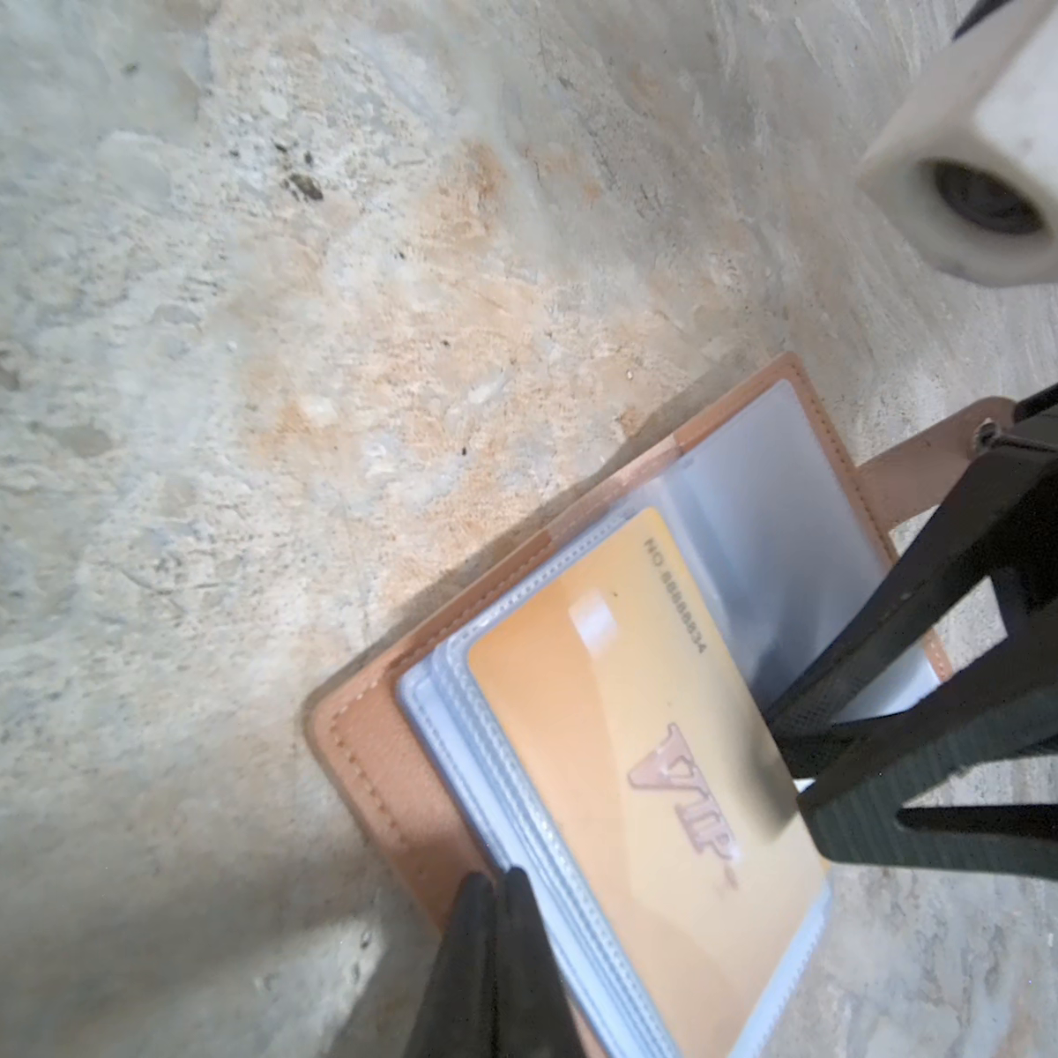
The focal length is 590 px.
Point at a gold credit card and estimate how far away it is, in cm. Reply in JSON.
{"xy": [607, 674], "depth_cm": 10.8}
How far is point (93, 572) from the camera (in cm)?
8.2
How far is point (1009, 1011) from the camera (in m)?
0.193
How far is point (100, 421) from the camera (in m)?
0.085
